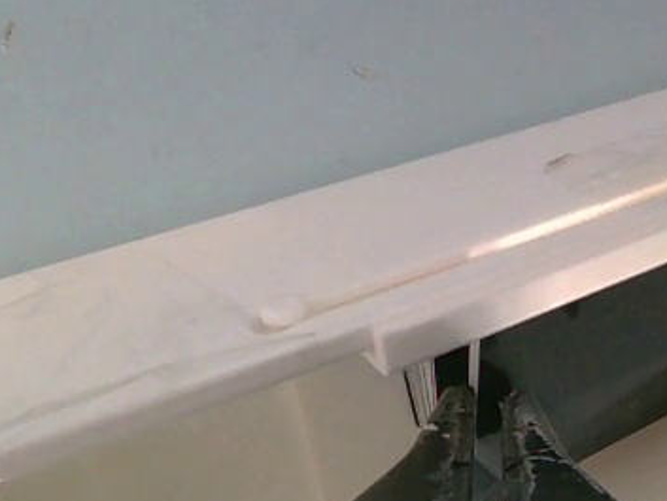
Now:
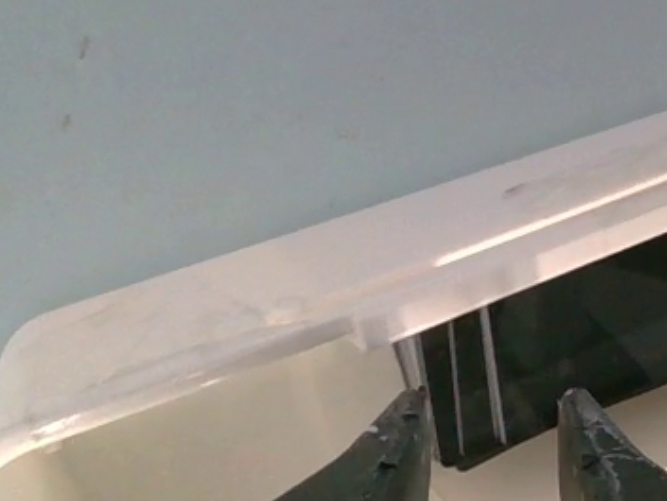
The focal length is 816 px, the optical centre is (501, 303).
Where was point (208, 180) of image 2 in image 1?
[193, 122]
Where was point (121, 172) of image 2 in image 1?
[80, 106]
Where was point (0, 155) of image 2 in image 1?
out of view
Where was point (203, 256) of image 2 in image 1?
[181, 218]
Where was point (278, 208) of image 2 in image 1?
[278, 162]
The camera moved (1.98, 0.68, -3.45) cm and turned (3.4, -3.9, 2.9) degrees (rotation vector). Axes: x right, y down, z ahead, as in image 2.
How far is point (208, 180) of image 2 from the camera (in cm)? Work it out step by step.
Match in image 1: (193, 122)
Lens distortion: small
Without the rotation = (193, 122) rotated by (-3.4, 3.9, -2.9) degrees = (251, 190)
Shift in x = 251 - 208 = 43 px
Pixels from centre = 251 - 501 = -250 px
Depth = (focal length · move right - pixels from centre · move ahead) / shift = (816 · 1.98 - (-250) · (-3.45)) / 43 = (1615.68 - 862.5) / 43 = 753.18 / 43 = 17.5 cm
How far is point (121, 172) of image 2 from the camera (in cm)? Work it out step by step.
Match in image 1: (80, 106)
Lens distortion: small
Without the rotation = (80, 106) rotated by (-3.4, 3.9, -2.9) degrees = (145, 181)
Shift in x = 145 - 121 = 24 px
Pixels from centre = 145 - 501 = -356 px
Depth = (focal length · move right - pixels from centre · move ahead) / shift = (816 · 1.98 - (-356) · (-3.45)) / 24 = (1615.68 - 1228.2) / 24 = 387.48 / 24 = 16.1 cm
